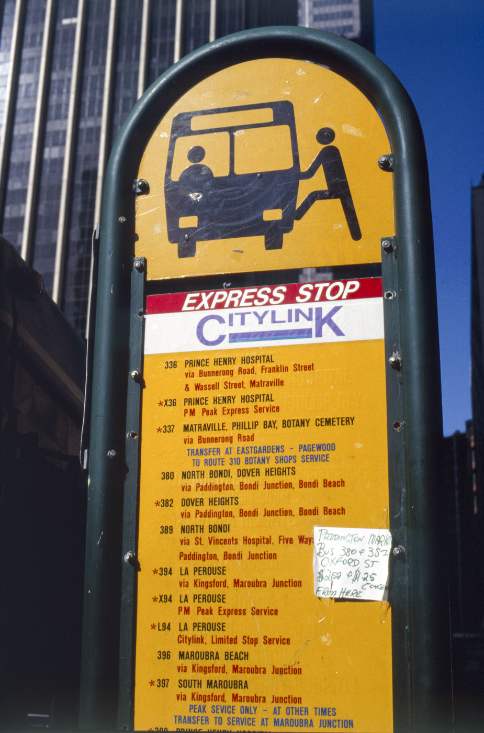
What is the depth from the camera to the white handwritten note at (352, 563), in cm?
215.2
